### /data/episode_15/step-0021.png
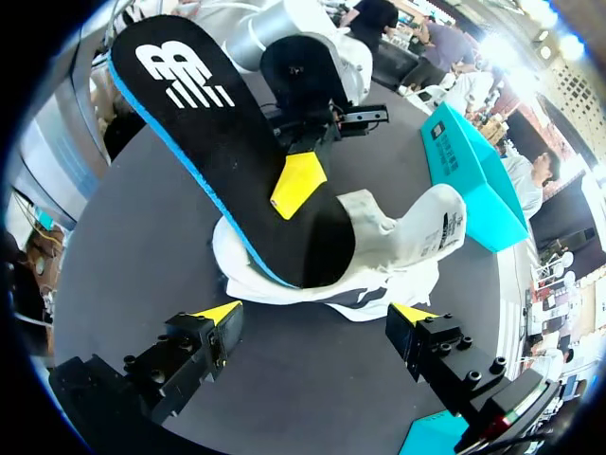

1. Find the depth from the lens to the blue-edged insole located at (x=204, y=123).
The camera is 6.6 centimetres from the blue-edged insole located at (x=204, y=123).
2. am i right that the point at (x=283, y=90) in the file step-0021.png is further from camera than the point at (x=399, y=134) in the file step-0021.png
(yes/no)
no
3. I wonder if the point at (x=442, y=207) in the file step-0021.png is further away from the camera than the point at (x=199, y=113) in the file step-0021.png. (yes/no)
yes
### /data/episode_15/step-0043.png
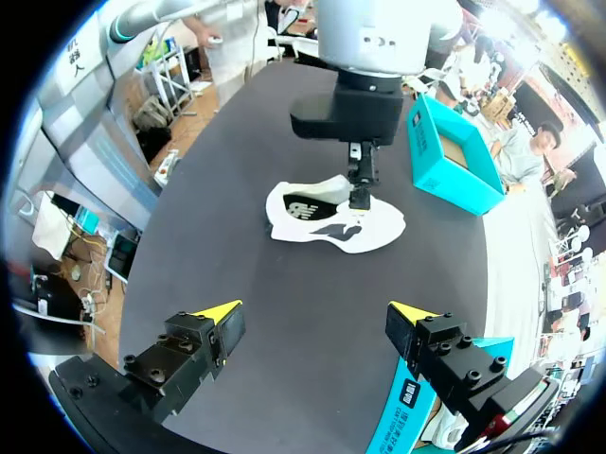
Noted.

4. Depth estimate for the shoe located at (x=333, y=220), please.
Depth: 33.2 centimetres.
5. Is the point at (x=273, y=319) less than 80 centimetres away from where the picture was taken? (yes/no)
yes
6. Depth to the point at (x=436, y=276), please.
Roughly 42.7 centimetres from the viewpoint.
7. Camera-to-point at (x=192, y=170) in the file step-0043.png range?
The camera is 42.3 centimetres from the point at (x=192, y=170) in the file step-0043.png.
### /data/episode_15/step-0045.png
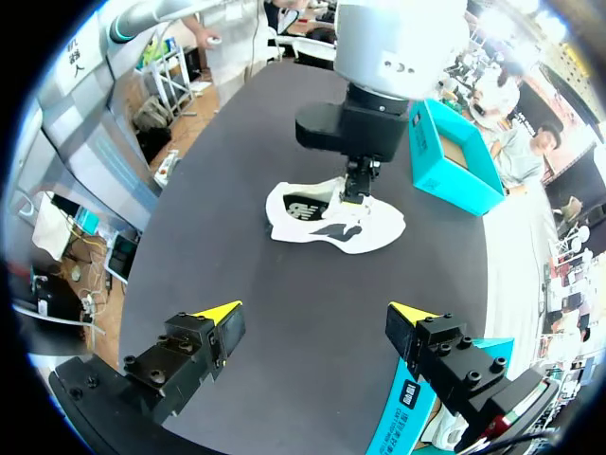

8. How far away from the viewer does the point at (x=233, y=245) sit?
About 38.0 centimetres from the camera.
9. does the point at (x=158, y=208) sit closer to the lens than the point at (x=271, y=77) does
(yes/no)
yes
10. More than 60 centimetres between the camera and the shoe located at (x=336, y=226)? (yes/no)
no
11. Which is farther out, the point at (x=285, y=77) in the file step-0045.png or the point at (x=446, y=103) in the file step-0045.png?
The point at (x=446, y=103) in the file step-0045.png is the more distant one.
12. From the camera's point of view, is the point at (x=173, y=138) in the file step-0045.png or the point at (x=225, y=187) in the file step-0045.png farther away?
the point at (x=173, y=138) in the file step-0045.png
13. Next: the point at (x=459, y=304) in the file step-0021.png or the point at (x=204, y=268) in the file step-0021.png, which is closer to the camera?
The point at (x=204, y=268) in the file step-0021.png is nearer.
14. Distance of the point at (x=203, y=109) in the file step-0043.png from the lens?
150.9 centimetres.
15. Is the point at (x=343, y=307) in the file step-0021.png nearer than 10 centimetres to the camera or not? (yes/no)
no
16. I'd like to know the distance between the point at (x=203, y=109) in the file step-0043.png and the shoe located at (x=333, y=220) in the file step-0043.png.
I get 207.3 centimetres.
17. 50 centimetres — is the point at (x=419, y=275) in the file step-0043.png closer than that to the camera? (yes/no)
yes
